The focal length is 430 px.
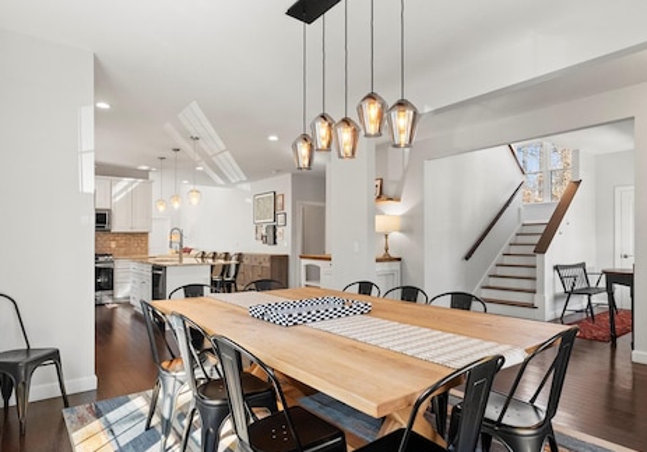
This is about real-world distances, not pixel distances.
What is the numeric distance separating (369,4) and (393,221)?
3589 mm

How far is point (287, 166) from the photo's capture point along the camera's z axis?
26.4ft

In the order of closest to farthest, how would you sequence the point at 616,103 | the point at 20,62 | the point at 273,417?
the point at 273,417 < the point at 20,62 < the point at 616,103

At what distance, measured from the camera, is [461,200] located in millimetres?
6365

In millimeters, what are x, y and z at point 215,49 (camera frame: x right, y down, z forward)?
(-804, -1327, 3300)

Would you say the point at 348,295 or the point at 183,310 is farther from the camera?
the point at 348,295

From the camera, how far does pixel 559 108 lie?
443cm

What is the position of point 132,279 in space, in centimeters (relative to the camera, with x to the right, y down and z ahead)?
(-329, 94, 751)

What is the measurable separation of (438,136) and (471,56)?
2.30 meters

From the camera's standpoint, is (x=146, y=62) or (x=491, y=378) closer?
(x=491, y=378)

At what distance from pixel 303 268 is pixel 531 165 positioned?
4.92m

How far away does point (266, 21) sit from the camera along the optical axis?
286 cm

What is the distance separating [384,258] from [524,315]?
2.11 metres

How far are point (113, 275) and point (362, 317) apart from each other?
663 centimetres

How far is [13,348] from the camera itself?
3.03 m

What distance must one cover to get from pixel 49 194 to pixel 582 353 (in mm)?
4887

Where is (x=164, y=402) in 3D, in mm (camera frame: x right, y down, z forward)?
(-858, 958, 2323)

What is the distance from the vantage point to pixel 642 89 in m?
3.92

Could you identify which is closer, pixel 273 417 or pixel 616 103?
pixel 273 417

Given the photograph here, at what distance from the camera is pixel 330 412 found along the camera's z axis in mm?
2771

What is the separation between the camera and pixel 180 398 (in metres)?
2.99

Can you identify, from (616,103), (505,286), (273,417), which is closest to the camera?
(273,417)

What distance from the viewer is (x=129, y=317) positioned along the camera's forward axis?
6.42m
